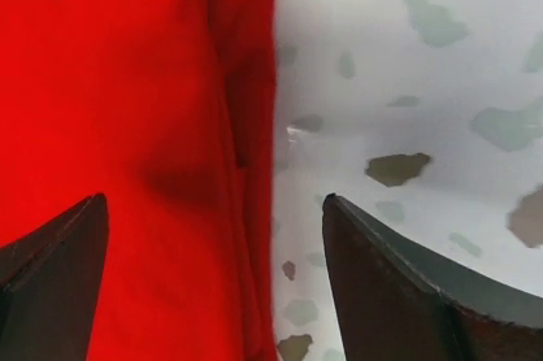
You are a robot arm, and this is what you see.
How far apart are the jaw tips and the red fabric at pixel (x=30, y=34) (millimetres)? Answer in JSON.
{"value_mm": 81}
